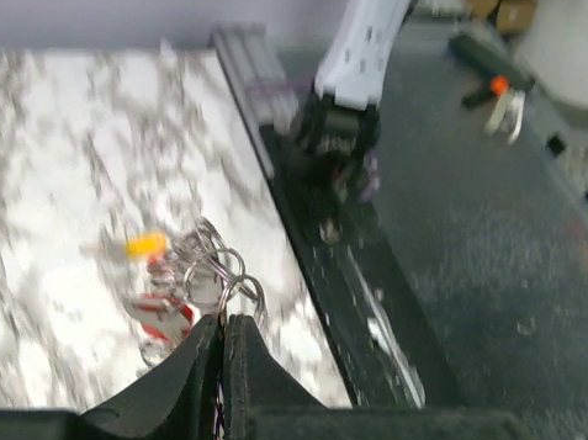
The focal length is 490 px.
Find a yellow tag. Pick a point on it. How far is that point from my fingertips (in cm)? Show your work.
Where the fingertips would meet: at (225, 325), depth ≈ 14.9 cm
Yellow tag: at (149, 245), depth ≈ 52.8 cm
Ahead = object depth - fingertip depth = 52.8 - 14.9 = 37.9 cm
Right of the fingertips ≈ -10.1 cm
Down from the fingertips ≈ -4.0 cm
Straight-line distance = sqrt(ahead^2 + right^2 + down^2) = sqrt(37.9^2 + (-10.1)^2 + (-4.0)^2) = 39.4 cm
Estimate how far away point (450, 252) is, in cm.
62.8
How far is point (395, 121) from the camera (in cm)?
74.0
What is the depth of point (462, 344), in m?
0.557
